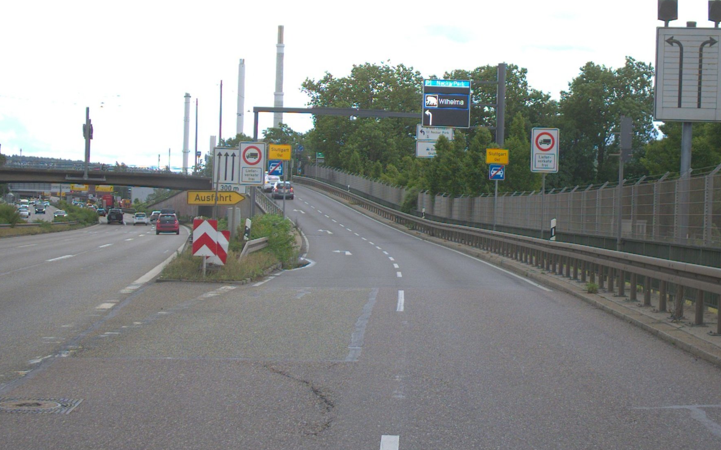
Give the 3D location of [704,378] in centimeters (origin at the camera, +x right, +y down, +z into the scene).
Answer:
(330, 146, 1346)

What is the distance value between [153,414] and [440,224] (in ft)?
220

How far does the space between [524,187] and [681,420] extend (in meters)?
48.7

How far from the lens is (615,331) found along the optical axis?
18.8 metres

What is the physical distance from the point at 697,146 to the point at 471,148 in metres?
39.9

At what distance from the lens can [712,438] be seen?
971 centimetres

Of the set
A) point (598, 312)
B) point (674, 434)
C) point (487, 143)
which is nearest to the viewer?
point (674, 434)

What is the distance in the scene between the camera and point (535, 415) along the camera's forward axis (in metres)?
10.6

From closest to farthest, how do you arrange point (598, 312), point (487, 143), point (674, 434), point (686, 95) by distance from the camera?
point (674, 434) < point (598, 312) < point (686, 95) < point (487, 143)

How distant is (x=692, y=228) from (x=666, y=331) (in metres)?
7.00

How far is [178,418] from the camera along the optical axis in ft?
33.5

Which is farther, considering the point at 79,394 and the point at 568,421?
the point at 79,394

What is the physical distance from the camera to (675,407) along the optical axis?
1127 centimetres

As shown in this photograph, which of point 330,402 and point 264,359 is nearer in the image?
point 330,402

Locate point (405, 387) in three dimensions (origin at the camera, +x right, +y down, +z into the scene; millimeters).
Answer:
(390, 1396, 12127)

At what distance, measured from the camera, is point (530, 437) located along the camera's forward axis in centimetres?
961

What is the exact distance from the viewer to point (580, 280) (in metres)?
31.7

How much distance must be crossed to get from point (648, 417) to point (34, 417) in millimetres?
4553

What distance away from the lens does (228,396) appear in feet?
37.4

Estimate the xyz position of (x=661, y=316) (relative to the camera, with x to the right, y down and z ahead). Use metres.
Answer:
(4.37, 1.33, 20.39)

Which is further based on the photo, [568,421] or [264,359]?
[264,359]

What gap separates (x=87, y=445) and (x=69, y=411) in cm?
150

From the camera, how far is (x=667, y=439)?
959 cm
